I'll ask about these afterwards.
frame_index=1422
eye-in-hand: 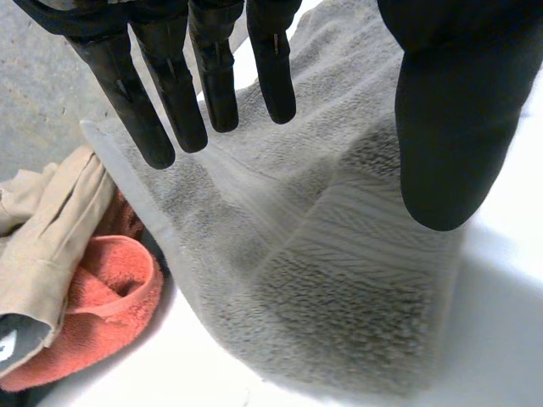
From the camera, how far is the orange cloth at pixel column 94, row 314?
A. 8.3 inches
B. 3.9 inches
A. 8.3 inches
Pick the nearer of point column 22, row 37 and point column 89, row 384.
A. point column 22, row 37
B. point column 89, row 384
B. point column 89, row 384
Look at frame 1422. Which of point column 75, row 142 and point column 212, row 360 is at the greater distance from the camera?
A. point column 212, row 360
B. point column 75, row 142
B. point column 75, row 142
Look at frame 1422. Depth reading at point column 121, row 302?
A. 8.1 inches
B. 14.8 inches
A. 8.1 inches
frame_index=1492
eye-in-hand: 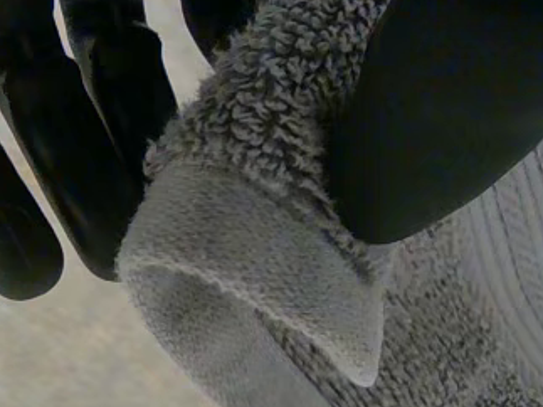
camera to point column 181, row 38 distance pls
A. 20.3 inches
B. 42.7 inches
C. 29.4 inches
C. 29.4 inches
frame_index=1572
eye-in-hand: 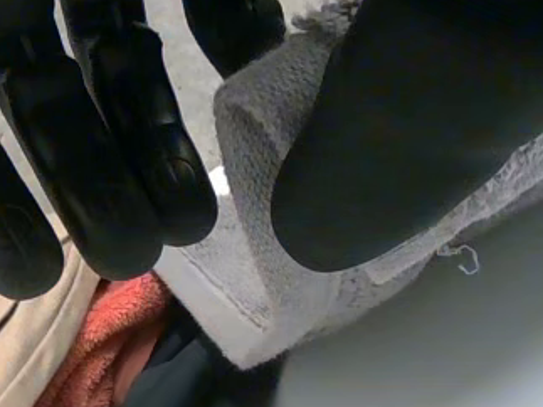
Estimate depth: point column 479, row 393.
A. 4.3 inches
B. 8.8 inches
B. 8.8 inches
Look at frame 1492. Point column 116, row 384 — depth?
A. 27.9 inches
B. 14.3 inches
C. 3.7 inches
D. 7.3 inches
A. 27.9 inches
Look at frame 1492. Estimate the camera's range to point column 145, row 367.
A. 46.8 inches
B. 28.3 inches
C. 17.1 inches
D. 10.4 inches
B. 28.3 inches
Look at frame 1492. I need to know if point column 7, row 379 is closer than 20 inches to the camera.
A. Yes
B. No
B. No
